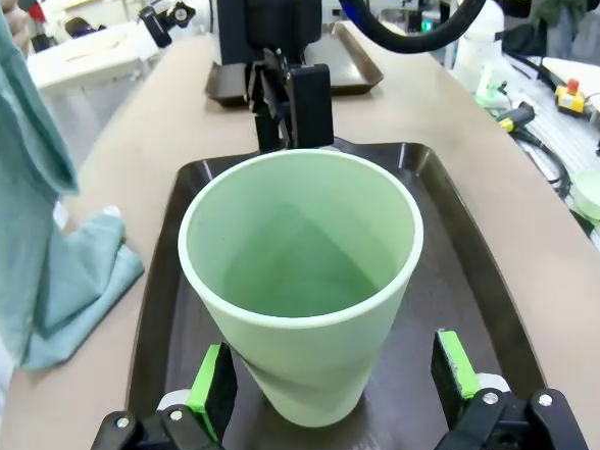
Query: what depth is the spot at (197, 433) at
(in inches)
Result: 3.3
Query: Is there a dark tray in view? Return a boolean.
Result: true
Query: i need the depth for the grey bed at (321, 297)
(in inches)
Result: no grey bed in this image
